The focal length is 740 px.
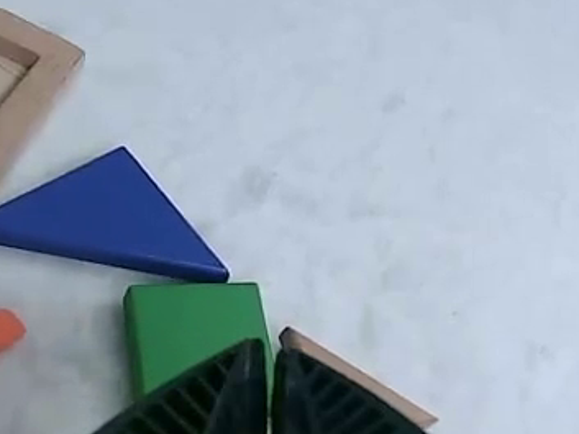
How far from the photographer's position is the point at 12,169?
18.3 cm

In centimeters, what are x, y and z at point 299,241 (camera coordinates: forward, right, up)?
(20.1, 0.3, -0.7)

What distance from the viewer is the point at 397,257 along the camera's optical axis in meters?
0.209

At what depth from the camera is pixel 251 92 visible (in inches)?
8.67

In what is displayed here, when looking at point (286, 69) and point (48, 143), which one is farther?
point (286, 69)

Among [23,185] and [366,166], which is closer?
[23,185]

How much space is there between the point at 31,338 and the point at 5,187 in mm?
39

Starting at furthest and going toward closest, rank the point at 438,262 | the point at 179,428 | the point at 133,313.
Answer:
the point at 438,262
the point at 133,313
the point at 179,428

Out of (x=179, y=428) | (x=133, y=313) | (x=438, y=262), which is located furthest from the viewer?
(x=438, y=262)

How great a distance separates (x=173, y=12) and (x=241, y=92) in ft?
0.109

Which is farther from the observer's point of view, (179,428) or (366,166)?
(366,166)

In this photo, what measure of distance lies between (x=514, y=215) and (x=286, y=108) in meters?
0.080

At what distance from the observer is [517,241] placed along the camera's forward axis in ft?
0.748

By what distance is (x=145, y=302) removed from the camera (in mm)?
173

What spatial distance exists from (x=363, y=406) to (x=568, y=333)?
0.131m

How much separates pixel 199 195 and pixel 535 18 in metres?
0.167

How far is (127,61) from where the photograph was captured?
21.1 cm

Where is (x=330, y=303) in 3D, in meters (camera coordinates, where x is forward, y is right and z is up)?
(0.195, 0.011, -0.023)

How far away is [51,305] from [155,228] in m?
0.032

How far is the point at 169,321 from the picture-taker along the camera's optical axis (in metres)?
0.172

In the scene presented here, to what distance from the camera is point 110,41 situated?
0.696 ft

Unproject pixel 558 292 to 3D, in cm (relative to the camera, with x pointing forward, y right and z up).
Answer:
(22.4, 8.2, -2.3)

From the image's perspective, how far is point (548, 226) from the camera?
0.236m
